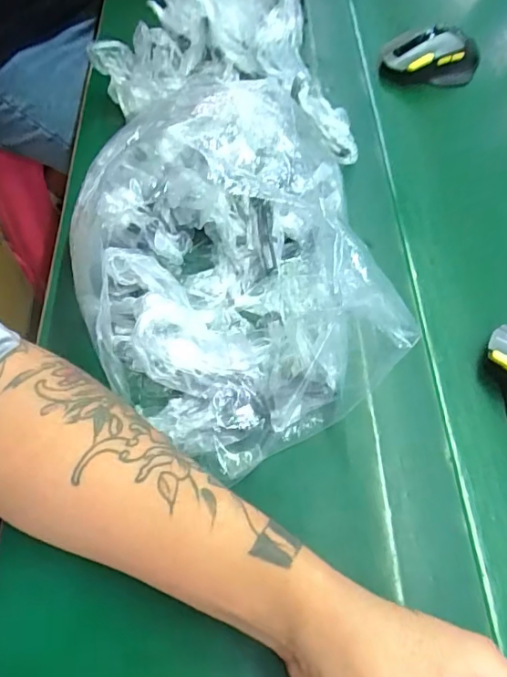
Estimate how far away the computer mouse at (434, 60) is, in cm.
54.4
